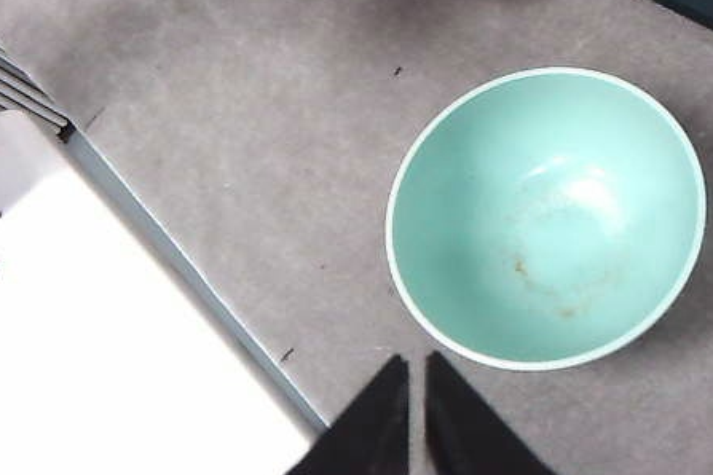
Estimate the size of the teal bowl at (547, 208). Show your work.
True span ≈ 12.0 cm
Edges: (386, 219), (704, 219)
Span in pixels = 704 − 386 = 318 px
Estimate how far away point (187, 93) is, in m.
0.441
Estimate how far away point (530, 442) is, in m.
0.295
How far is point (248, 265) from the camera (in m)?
0.378
